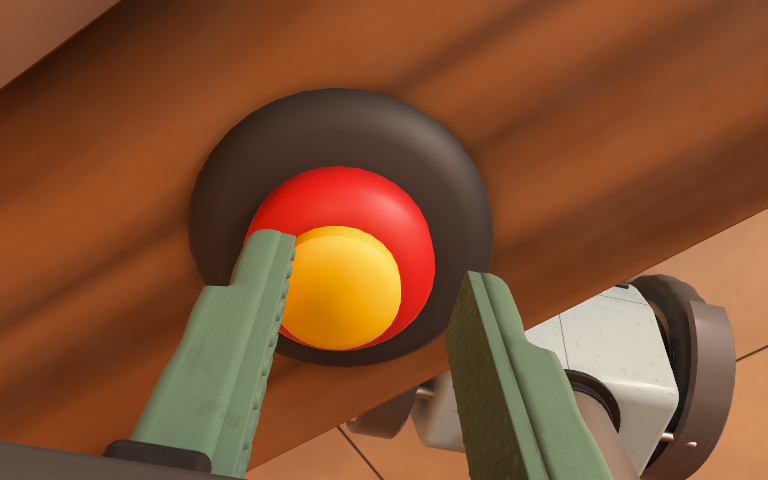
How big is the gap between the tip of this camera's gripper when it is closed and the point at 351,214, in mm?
65

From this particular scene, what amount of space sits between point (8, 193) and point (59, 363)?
79 millimetres

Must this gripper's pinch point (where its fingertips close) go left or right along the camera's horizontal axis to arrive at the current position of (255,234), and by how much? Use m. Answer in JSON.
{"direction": "left", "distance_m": 0.026}

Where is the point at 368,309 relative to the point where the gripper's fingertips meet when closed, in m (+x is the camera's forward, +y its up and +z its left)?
(0.060, -0.012, 0.003)

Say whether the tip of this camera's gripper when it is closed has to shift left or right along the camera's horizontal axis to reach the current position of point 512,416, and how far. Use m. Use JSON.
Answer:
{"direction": "right", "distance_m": 0.023}

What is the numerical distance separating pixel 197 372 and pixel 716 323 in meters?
1.030

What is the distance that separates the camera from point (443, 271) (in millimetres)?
247

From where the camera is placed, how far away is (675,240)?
258 mm

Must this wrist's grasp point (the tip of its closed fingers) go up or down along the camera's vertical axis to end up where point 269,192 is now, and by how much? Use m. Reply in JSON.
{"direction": "up", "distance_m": 0.029}

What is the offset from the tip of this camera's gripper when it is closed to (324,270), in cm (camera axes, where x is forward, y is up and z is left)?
(5.4, 0.2, 1.7)

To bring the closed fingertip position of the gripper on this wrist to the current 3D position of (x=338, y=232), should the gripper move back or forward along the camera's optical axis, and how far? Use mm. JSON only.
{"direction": "forward", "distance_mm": 55}

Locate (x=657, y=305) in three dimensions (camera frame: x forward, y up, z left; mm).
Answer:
(1078, -111, -462)

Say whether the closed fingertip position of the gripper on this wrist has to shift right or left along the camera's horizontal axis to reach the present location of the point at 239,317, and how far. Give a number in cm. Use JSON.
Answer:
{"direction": "left", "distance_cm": 2.2}

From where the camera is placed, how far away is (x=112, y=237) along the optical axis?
254 millimetres

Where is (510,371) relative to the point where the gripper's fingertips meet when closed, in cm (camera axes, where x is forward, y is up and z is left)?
(-3.7, -1.2, -2.5)

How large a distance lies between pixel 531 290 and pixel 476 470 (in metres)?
0.161

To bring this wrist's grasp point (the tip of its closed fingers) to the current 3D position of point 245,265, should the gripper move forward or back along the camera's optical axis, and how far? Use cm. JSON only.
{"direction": "back", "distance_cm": 2.5}

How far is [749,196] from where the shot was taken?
251 millimetres

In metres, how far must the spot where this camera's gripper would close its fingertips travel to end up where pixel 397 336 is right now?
0.110

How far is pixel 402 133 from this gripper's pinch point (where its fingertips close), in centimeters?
8.9
